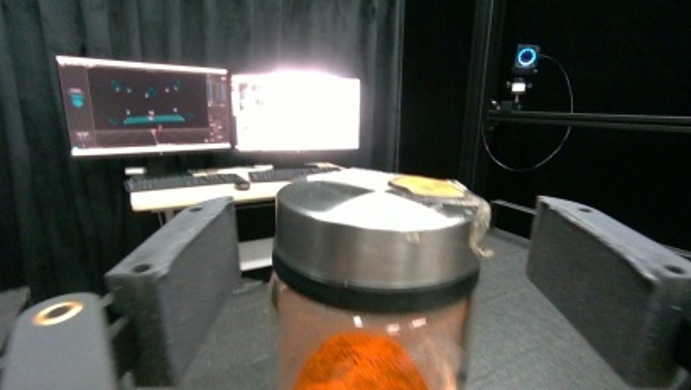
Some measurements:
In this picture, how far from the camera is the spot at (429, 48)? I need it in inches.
about 50.7 inches
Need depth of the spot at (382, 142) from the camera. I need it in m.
about 2.378 meters
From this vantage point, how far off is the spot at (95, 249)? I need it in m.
about 1.803 meters
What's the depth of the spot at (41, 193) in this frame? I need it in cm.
about 165.6 centimeters
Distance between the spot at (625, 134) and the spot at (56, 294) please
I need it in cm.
about 241.2 centimeters
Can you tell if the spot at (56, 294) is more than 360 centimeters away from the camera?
no
